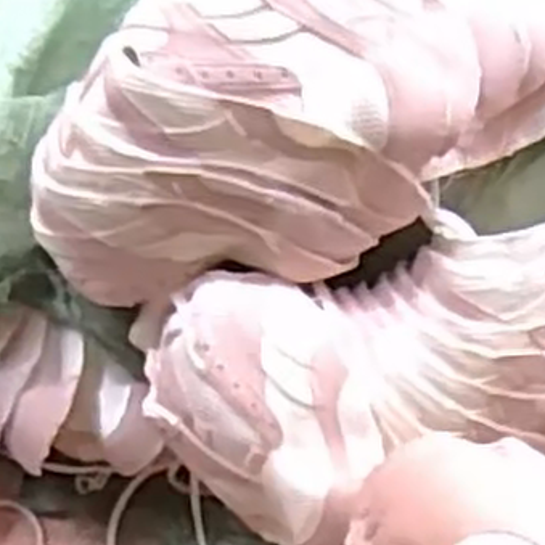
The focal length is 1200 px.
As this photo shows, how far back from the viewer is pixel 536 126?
787 mm

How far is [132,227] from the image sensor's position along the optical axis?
779 mm

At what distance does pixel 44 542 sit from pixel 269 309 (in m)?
0.31

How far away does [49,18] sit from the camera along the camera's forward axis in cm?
90.0

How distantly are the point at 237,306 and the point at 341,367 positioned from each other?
8.1 centimetres

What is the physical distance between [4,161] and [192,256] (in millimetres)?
153

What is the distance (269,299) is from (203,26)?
176 millimetres

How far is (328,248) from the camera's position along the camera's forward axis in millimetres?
765

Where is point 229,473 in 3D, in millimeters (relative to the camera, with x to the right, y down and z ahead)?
(-28, 128, 766)

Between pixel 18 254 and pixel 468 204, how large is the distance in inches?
12.30

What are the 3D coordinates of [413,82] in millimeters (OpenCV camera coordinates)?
(83, -111, 701)

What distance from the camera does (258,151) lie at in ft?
2.41

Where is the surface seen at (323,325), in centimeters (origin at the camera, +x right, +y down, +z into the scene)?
(3.3, 3.4, 76.2)

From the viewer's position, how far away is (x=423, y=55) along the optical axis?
71.2 cm

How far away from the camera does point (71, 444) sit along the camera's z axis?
0.90 metres

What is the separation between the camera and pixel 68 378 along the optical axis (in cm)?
86.3

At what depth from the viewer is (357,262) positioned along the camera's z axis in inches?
31.28
